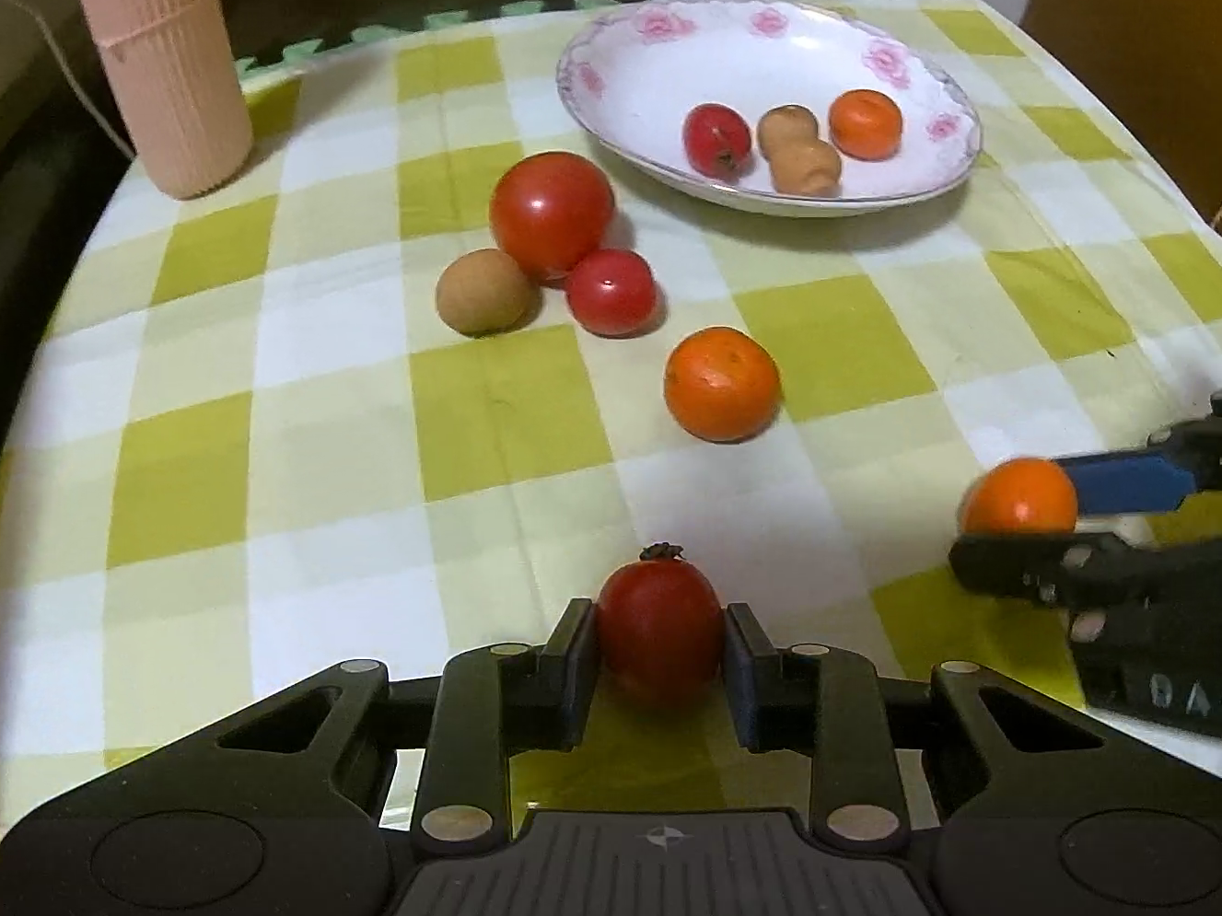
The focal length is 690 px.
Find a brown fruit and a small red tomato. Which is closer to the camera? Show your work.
Brown fruit: at (482, 290), depth ≈ 20.3 cm
Small red tomato: at (660, 629), depth ≈ 14.0 cm
Compare the depths: 14.0 < 20.3
Closer: small red tomato
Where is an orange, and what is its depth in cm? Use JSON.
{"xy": [867, 124], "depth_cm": 25.8}
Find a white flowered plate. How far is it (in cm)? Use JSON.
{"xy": [630, 79], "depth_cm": 28.4}
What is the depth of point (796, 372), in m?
0.221
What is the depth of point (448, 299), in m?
0.204
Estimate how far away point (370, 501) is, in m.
0.185
